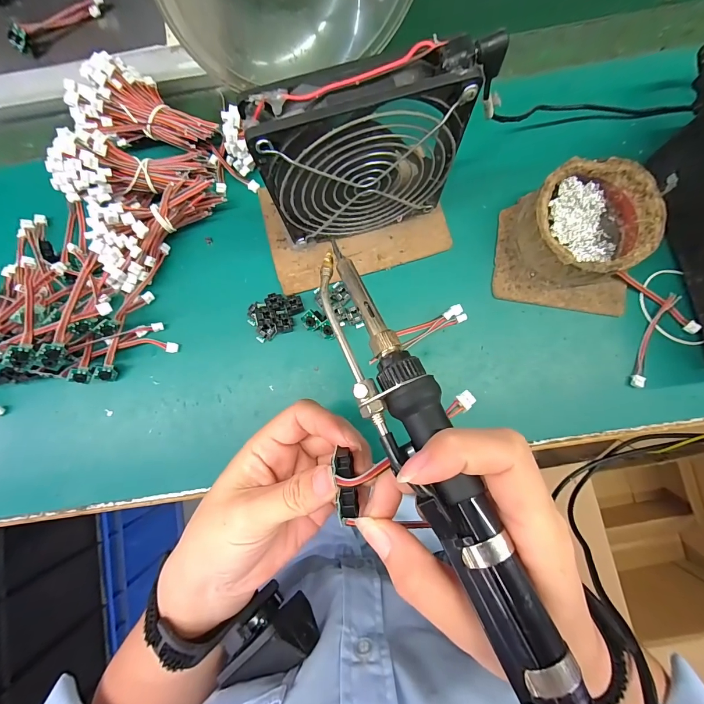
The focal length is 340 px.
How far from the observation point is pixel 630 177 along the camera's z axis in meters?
0.238

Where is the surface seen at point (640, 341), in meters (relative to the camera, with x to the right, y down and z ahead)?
(0.226, -0.008, 0.262)

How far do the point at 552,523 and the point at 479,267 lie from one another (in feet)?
0.672

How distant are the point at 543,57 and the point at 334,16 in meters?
0.184

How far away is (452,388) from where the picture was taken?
26.5 cm

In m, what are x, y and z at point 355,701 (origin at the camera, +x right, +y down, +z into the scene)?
(0.002, 0.183, 0.175)

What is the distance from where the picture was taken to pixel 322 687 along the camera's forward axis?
18.0 centimetres

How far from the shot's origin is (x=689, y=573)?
2.829 feet

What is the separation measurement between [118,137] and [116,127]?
0.011 metres

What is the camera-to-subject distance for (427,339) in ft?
0.882

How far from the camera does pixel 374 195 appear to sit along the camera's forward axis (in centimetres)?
23.2

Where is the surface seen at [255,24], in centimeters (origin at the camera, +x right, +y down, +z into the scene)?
(-7.4, -25.0, 25.5)

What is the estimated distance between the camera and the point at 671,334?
0.262 m

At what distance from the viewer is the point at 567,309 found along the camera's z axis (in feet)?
0.869

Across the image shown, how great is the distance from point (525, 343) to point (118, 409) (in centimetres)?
33.2

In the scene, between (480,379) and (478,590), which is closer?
(478,590)

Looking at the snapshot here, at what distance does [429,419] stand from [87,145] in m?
0.307

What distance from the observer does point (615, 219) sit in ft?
0.876

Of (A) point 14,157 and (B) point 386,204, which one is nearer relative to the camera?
(B) point 386,204

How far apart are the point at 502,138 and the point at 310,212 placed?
0.195 m

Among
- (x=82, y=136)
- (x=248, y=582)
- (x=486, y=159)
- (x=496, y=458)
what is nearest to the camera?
(x=496, y=458)

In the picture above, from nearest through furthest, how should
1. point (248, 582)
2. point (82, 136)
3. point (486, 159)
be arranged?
point (248, 582) < point (82, 136) < point (486, 159)

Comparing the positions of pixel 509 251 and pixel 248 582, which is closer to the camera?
pixel 248 582
